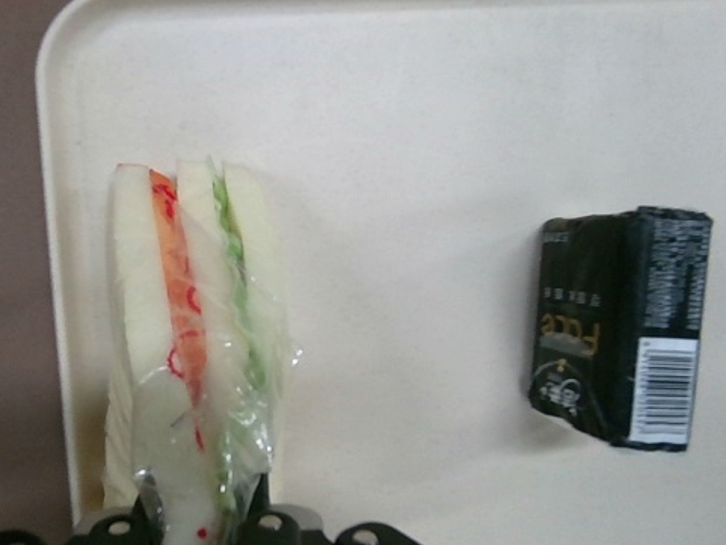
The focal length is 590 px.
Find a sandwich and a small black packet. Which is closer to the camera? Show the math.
Sandwich: at (192, 308), depth ~ 15.6 cm
Small black packet: at (624, 326), depth ~ 17.9 cm
Comparison: 15.6 < 17.9
Answer: sandwich
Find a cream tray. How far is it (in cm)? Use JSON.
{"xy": [436, 123], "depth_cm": 21.9}
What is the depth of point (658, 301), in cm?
17.6
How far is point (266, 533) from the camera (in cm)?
11.3
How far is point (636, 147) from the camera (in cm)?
22.5
